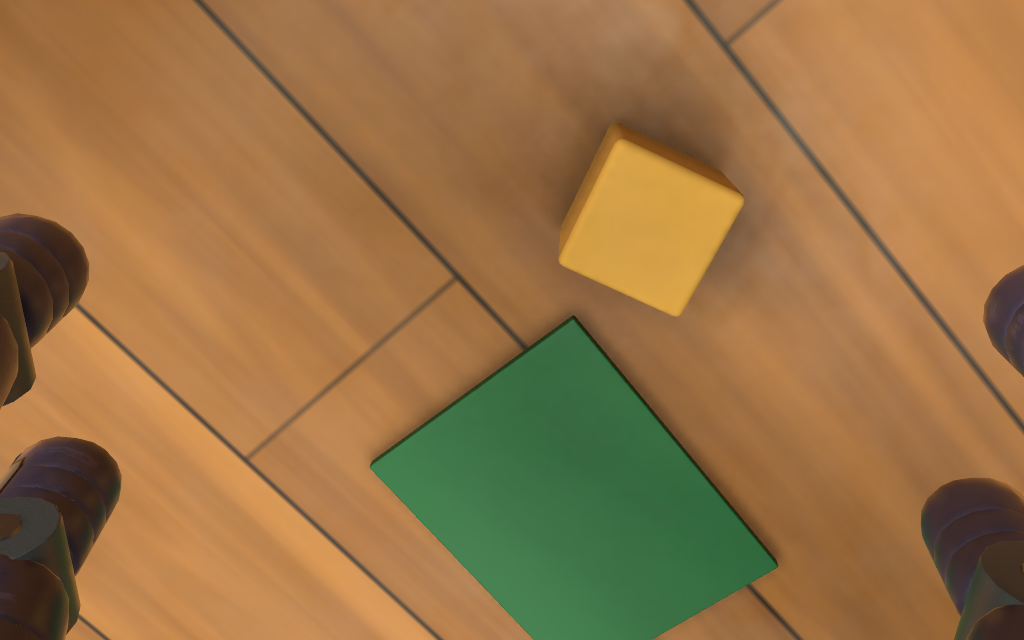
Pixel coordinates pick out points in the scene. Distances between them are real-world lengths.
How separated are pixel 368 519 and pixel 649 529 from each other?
0.440 feet

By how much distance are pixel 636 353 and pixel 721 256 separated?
0.055 m

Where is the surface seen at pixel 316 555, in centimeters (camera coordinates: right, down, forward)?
(-9.7, 11.7, 40.9)

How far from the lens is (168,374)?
0.380 m

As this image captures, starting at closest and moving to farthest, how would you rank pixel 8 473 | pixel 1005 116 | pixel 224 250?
1. pixel 8 473
2. pixel 1005 116
3. pixel 224 250

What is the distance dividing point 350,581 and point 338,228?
181 millimetres

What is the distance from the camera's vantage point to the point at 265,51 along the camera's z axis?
32.7 centimetres

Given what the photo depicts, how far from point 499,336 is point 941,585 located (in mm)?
240

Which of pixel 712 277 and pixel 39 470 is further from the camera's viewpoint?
pixel 712 277

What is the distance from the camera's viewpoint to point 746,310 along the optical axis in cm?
34.9

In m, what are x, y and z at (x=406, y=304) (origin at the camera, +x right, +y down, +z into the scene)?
(-0.046, -0.007, 0.359)

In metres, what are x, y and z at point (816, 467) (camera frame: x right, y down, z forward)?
(0.137, 0.066, 0.372)

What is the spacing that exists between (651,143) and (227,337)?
204mm

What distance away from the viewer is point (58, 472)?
148 millimetres

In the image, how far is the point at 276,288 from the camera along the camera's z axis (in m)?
0.361

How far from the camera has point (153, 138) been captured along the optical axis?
1.122 ft

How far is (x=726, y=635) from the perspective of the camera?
40.7 centimetres

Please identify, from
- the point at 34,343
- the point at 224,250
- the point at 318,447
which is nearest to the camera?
the point at 34,343

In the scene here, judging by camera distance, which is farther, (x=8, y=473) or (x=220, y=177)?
(x=220, y=177)

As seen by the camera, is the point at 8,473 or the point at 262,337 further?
the point at 262,337

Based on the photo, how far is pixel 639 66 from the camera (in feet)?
1.044

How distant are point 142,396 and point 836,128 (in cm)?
32.4

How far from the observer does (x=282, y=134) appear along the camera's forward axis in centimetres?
33.8
